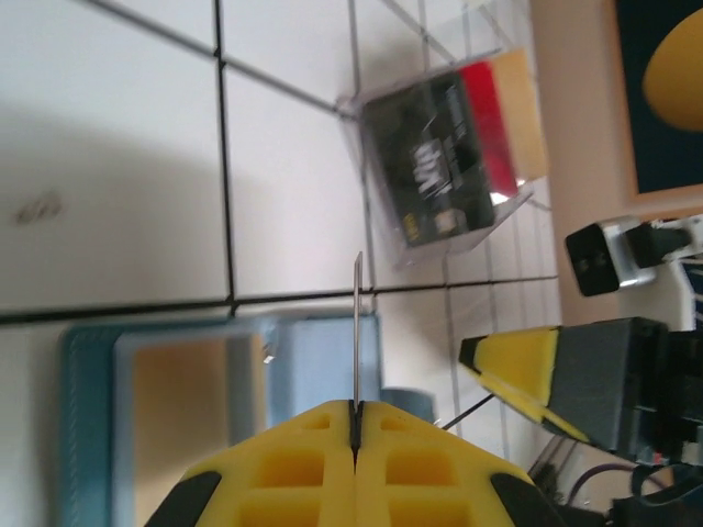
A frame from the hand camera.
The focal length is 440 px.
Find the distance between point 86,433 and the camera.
11.6 cm

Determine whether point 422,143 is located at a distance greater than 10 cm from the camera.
yes

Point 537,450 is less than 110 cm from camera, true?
yes

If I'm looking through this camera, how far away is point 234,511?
5.7 cm

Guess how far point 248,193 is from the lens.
18.3 cm

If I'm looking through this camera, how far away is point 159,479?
12.8 cm

